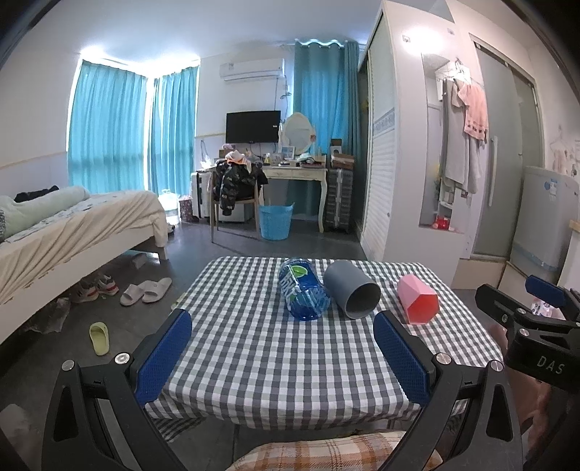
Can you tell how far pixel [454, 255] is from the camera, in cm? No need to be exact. Roughly 117cm.
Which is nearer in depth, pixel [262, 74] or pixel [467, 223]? Pixel [467, 223].
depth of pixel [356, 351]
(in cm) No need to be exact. Roughly 28cm.
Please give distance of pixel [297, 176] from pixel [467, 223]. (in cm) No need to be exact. Roughly 171cm.
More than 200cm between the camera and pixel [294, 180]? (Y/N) Y.
